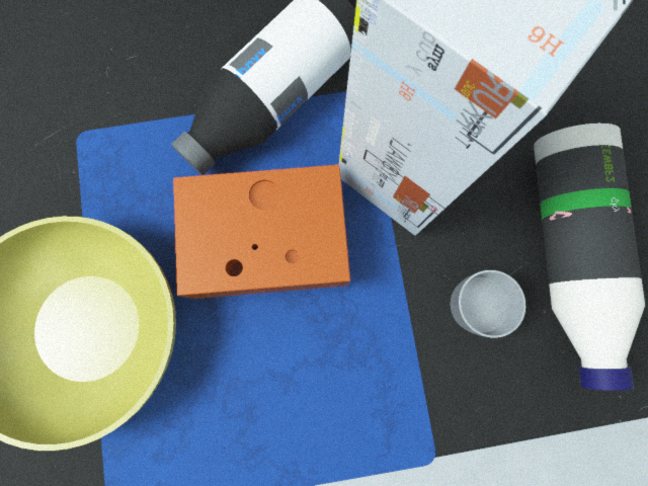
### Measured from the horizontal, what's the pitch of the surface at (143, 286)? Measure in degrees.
33°

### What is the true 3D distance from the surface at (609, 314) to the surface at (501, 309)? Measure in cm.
6.7 cm

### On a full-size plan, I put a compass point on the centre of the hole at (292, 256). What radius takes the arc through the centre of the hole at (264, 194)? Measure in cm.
4.6 cm

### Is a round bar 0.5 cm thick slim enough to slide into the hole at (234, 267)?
Yes

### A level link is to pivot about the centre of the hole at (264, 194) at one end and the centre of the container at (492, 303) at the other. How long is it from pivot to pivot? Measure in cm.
16.8 cm

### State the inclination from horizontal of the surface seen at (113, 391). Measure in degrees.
33°

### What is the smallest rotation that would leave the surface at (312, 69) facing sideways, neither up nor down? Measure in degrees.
35°

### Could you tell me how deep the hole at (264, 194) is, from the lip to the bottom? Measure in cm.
0.3 cm

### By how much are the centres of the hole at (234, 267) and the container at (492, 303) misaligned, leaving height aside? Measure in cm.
17.2 cm

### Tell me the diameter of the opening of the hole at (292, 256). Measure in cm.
0.9 cm

